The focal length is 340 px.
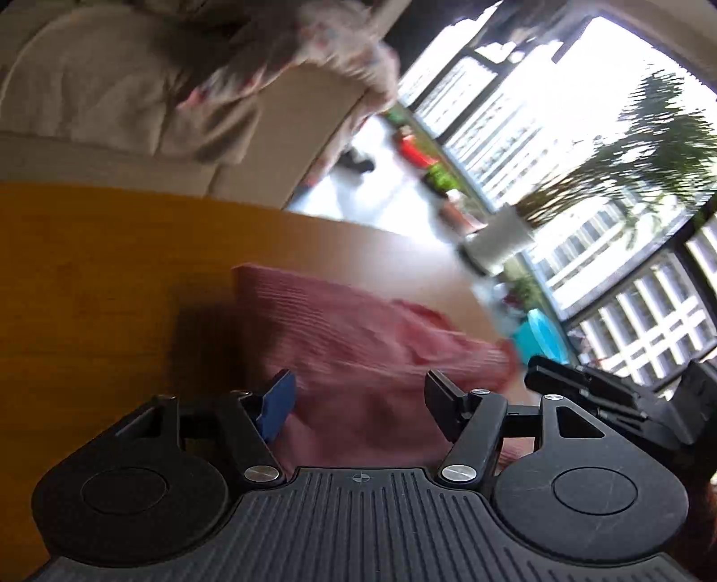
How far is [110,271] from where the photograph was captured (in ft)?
0.558

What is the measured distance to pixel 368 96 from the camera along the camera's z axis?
2.341 ft

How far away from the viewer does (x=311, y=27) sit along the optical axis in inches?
19.93

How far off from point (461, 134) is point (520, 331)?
1.926m

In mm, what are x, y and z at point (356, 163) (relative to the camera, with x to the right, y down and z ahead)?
(-10, -751, 1789)

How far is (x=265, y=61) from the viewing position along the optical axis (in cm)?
53.4

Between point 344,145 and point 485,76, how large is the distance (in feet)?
8.312

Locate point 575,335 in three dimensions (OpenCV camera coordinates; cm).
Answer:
(139.0, 24.6, 182.4)

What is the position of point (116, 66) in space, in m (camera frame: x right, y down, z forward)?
(-0.512, -0.486, 0.436)

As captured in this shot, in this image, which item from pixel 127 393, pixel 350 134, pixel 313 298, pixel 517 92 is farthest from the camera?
pixel 517 92

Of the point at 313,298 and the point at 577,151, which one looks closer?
the point at 313,298

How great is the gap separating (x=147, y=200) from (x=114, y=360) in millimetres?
135

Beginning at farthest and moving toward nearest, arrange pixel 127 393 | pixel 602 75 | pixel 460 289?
pixel 602 75, pixel 460 289, pixel 127 393

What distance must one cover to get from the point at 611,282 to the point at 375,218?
4.945 ft

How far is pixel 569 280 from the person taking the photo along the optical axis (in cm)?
189.3

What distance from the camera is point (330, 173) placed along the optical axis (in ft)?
5.400

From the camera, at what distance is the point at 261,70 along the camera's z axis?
1.795ft

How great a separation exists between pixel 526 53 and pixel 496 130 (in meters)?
0.804

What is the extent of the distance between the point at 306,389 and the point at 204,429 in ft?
0.311

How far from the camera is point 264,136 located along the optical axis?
714 mm

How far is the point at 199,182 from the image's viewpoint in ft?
2.448

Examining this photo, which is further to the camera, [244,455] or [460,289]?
[460,289]
